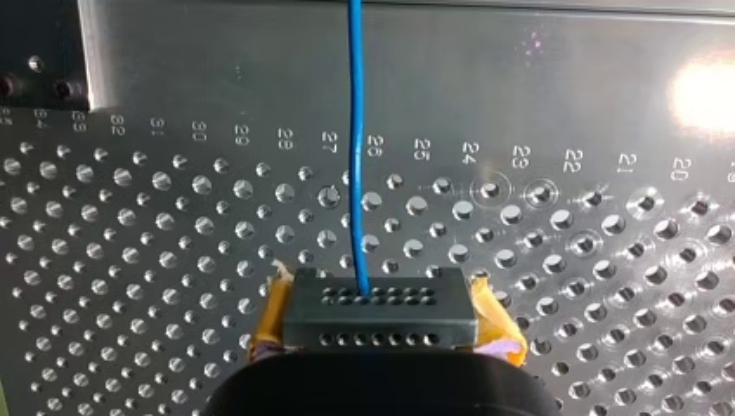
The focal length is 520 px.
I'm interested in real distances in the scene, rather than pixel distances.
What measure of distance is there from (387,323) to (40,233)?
0.778 feet

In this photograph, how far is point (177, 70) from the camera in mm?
227

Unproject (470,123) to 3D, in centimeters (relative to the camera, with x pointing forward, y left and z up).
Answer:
(21.2, -4.1, 4.0)

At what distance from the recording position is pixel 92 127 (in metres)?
0.243

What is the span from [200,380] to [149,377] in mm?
29

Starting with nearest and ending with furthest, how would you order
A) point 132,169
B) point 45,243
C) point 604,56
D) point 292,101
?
point 604,56 < point 292,101 < point 132,169 < point 45,243

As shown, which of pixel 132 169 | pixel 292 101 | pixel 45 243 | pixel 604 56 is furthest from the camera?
pixel 45 243

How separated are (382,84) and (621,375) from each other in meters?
0.166

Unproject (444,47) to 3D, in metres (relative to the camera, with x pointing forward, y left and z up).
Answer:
(0.204, -0.029, 0.068)

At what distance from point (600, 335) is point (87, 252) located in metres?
0.249

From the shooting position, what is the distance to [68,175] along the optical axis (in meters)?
0.254

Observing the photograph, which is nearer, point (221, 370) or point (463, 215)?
point (463, 215)

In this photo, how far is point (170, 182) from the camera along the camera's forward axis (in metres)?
0.245

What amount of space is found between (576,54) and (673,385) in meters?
0.150

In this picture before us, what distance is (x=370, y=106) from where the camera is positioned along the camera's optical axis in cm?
21.7

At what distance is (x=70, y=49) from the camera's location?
228 mm

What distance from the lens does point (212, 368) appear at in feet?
0.908

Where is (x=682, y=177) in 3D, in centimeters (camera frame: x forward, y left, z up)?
(20.3, -12.1, 1.7)

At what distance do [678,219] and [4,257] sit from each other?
324 mm

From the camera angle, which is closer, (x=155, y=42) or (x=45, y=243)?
(x=155, y=42)

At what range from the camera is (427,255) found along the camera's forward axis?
0.764 feet

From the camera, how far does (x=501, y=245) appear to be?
22.5 centimetres

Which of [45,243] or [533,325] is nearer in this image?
[533,325]
